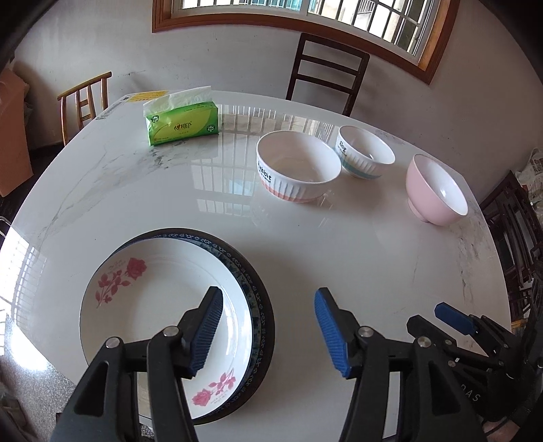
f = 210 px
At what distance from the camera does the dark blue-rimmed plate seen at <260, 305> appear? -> around 18.6cm
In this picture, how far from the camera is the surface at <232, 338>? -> around 16.6cm
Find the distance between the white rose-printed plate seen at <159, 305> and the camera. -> around 18.2cm
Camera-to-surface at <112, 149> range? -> around 31.4cm
